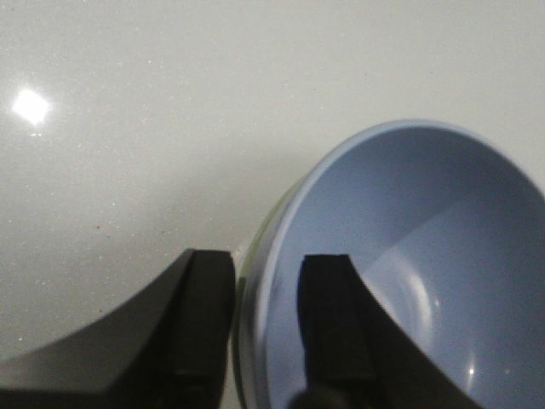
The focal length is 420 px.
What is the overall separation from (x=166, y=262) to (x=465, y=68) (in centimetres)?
19.7

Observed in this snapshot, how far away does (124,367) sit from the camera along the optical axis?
64 mm

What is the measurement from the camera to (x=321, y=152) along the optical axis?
212 millimetres

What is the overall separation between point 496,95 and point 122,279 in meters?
0.222

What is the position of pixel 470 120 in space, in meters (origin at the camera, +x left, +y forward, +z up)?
(-0.110, 0.234, 0.036)

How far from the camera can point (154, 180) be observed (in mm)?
193

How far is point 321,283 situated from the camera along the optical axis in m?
0.101

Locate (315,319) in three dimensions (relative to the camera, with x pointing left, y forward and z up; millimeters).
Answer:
(-9, 87, -28)

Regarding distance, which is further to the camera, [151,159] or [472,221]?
[151,159]

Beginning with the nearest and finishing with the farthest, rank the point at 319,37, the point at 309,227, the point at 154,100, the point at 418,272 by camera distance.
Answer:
the point at 309,227, the point at 418,272, the point at 154,100, the point at 319,37

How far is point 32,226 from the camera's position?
0.180 metres

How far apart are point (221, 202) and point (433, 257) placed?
0.316ft

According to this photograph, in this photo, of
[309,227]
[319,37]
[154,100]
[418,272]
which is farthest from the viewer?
[319,37]

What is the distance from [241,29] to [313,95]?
5.2cm

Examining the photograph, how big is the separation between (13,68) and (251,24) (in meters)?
0.117

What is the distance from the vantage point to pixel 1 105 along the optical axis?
0.189 meters

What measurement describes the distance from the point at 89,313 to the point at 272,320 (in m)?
0.081

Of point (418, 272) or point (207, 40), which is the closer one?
point (418, 272)

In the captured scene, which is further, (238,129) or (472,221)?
(238,129)

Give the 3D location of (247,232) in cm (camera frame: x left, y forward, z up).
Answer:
(1.2, 19.4, -2.2)

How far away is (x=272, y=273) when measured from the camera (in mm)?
99

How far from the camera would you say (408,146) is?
149 mm

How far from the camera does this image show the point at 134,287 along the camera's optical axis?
0.593 ft
